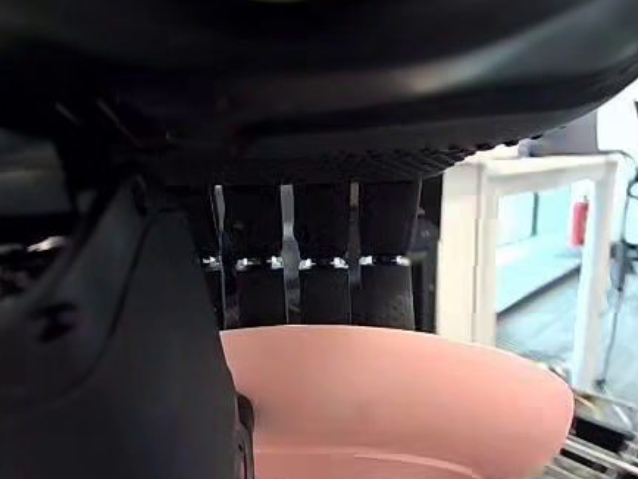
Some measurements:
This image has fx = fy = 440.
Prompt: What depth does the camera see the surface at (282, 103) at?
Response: Roughly 5 cm.

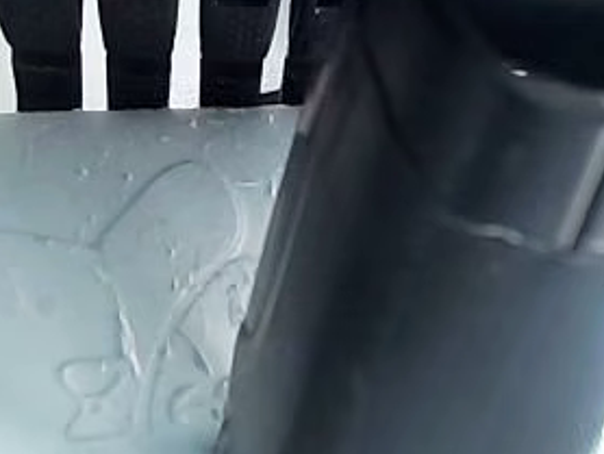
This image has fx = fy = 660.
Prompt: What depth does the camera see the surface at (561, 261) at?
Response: Roughly 5 cm.

